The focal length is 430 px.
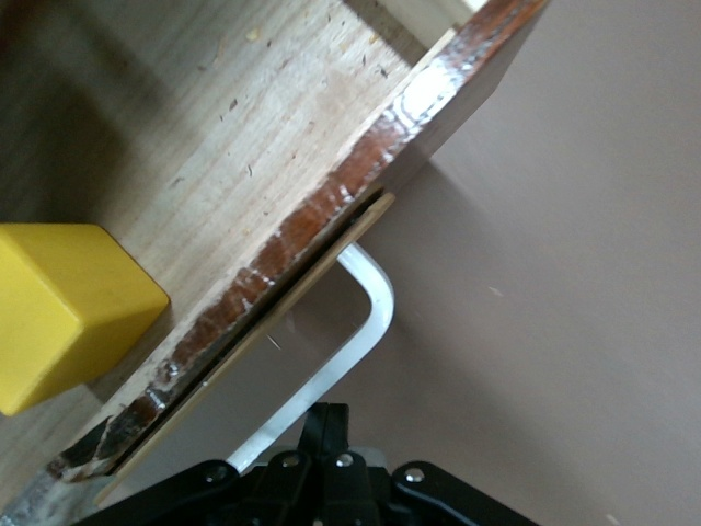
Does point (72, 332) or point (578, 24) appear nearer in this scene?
point (72, 332)

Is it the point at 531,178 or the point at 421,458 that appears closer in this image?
the point at 531,178

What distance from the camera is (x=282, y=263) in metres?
0.11

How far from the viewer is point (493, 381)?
306 millimetres

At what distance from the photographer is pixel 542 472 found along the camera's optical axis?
1.013 ft

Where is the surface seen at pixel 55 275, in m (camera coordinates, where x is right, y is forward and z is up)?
(-0.111, 0.156, -0.003)

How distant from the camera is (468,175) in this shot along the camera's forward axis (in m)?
0.29

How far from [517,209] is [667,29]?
0.466 ft

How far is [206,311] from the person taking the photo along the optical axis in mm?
117

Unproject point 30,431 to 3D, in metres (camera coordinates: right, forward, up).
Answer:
(-0.166, 0.216, -0.084)

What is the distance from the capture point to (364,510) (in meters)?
0.09

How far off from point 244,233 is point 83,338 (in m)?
0.07

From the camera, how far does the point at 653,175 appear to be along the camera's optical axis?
0.28m

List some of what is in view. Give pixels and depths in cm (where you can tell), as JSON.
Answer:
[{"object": "yellow block", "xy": [66, 312], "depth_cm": 15.0}, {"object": "white bar handle", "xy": [377, 316]}]

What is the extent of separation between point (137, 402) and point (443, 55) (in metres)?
0.12

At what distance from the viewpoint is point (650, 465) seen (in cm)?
29.8

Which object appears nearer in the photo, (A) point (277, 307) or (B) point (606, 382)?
(A) point (277, 307)

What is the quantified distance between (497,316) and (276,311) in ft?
0.68
